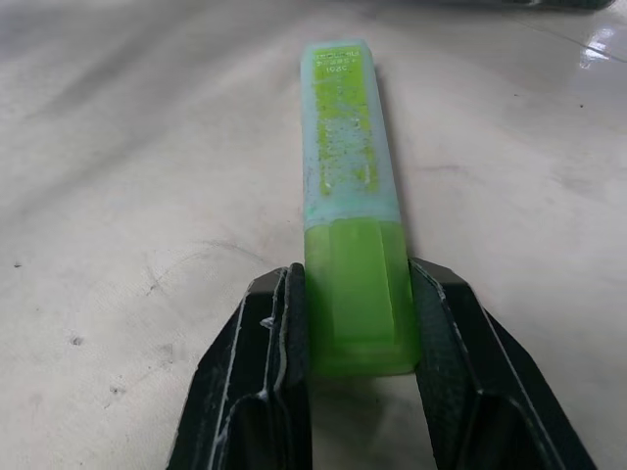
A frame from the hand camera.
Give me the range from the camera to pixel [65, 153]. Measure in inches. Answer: 5.4in
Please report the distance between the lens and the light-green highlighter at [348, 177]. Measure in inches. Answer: 3.9in
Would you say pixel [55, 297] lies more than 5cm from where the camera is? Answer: Yep
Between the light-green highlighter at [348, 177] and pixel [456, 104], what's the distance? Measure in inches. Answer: 2.5in
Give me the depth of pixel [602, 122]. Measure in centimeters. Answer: 12.8cm
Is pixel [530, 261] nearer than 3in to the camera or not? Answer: Nope
